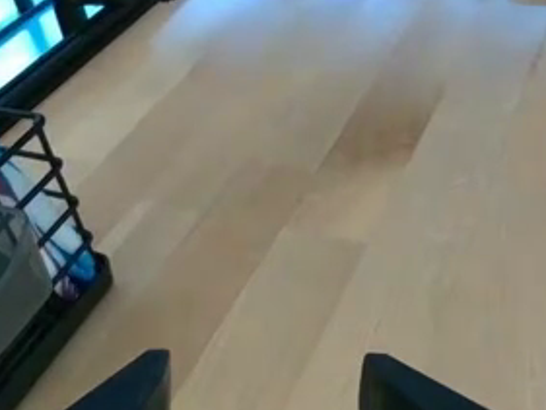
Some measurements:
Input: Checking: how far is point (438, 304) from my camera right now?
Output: Roughly 29.6 centimetres from the viewpoint.
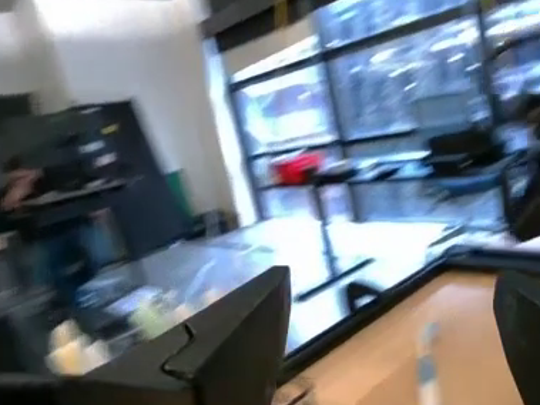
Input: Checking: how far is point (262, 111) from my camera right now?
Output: Roughly 514.4 centimetres from the viewpoint.
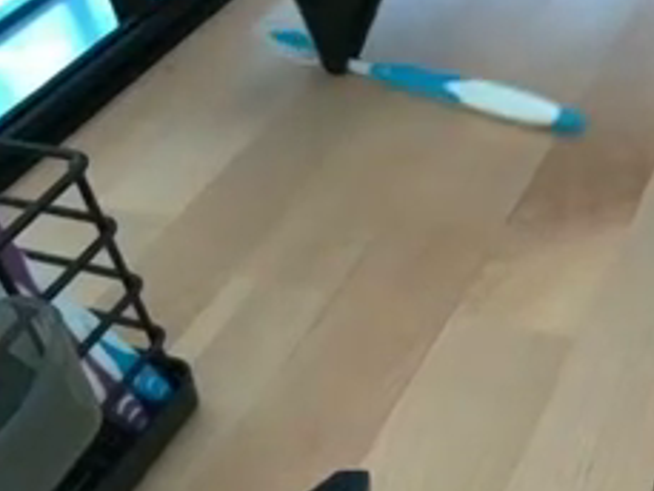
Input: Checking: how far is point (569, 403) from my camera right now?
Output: Roughly 29.5 centimetres from the viewpoint.
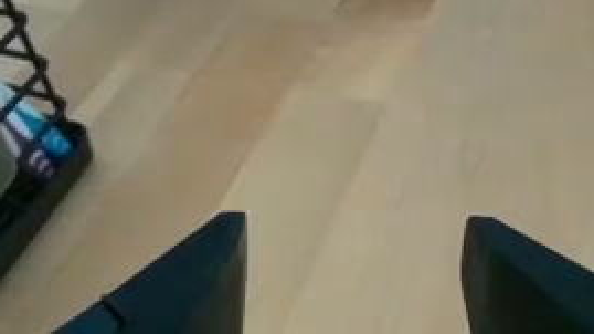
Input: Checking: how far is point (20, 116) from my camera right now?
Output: Roughly 28.5 centimetres from the viewpoint.
